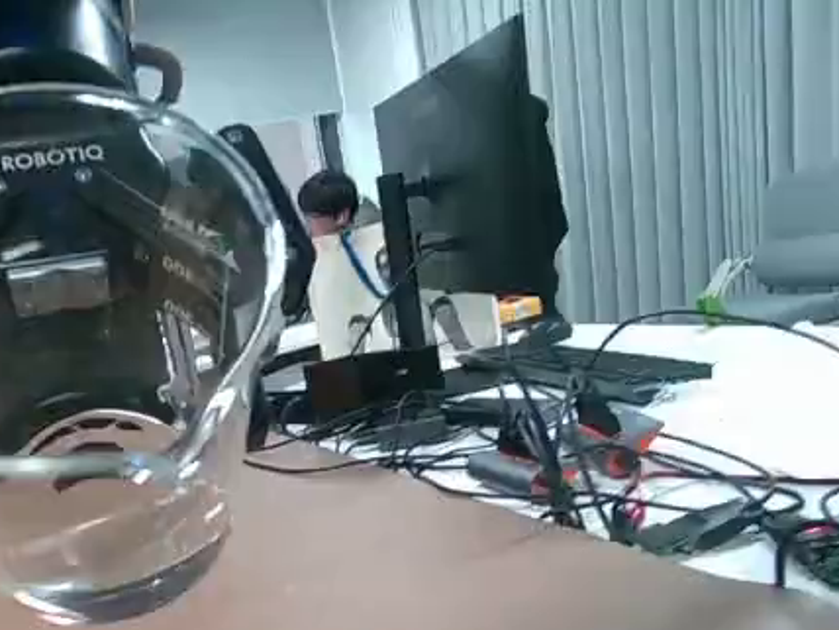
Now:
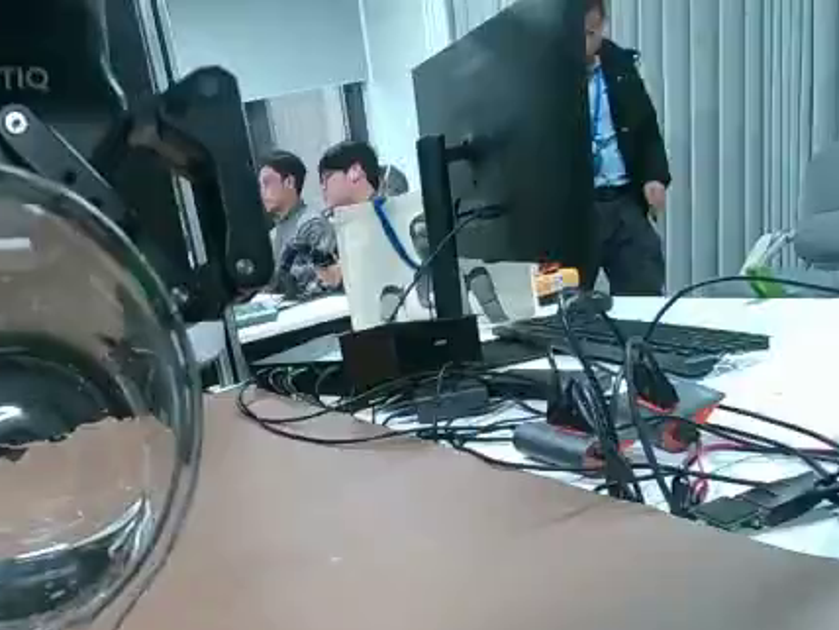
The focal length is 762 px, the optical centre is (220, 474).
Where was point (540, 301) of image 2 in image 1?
[503, 329]
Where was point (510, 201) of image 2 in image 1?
[467, 235]
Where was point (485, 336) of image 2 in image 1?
[447, 365]
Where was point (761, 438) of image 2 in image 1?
[697, 465]
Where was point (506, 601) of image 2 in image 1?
[449, 628]
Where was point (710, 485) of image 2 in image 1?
[647, 512]
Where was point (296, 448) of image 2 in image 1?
[264, 477]
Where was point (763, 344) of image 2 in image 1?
[707, 372]
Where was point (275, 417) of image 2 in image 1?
hidden
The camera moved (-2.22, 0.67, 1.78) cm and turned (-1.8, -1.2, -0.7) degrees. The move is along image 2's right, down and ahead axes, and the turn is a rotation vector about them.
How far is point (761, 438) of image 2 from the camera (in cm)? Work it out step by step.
In image 1: (697, 465)
Lens distortion: small
Without the rotation = (697, 465) rotated by (1.8, 1.2, 0.7) degrees = (720, 447)
Shift in x = 720 - 761 = -41 px
Pixels from centre = 720 - 220 = 500 px
Depth = (focal length * move right - pixels from centre * move ahead) / shift = (762 * (-2.22) - 500 * 1.78) / (-41) = (-1691.64 - 890) / (-41) = -2581.64 / (-41) = 63.0 cm
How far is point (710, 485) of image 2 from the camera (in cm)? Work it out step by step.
In image 1: (647, 512)
Lens distortion: small
Without the rotation = (647, 512) rotated by (1.8, 1.2, 0.7) degrees = (667, 494)
Shift in x = 667 - 710 = -43 px
Pixels from centre = 667 - 220 = 447 px
Depth = (focal length * move right - pixels from centre * move ahead) / shift = (762 * (-2.22) - 447 * 1.78) / (-43) = (-1691.64 - 795.66) / (-43) = -2487.3 / (-43) = 57.8 cm
